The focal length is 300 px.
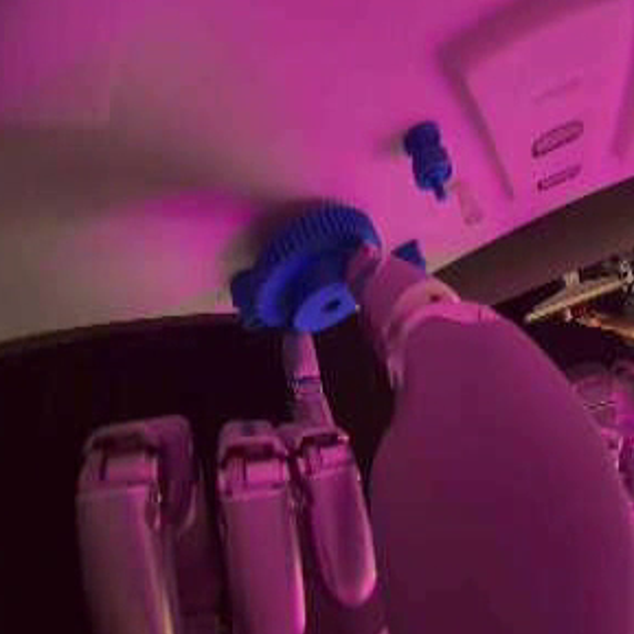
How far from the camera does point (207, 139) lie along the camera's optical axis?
3.02 inches

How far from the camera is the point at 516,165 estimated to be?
104mm

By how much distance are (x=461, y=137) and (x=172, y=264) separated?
0.12 metres

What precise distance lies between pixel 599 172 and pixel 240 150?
0.18 m

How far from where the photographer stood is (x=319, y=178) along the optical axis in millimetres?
107

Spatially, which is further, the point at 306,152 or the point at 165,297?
the point at 165,297

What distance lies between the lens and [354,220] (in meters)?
0.13

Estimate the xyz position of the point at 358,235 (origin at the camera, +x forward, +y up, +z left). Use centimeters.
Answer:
(12.9, 2.9, -1.7)

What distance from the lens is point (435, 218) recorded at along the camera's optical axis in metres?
0.15

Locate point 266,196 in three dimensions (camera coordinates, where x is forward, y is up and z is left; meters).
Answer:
(0.107, 0.035, 0.019)

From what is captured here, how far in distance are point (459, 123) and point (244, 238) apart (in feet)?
0.29

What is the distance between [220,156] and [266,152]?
0.01 m

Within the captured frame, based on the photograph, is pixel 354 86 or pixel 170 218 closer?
pixel 354 86

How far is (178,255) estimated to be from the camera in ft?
0.39

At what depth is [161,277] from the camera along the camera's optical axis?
4.94 inches

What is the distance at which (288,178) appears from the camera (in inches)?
4.04

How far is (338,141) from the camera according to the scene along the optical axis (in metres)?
0.09

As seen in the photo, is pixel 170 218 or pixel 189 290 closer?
pixel 170 218

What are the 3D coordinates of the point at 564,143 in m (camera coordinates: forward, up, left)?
(0.090, 0.065, -0.097)

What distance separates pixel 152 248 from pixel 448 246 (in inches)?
7.12
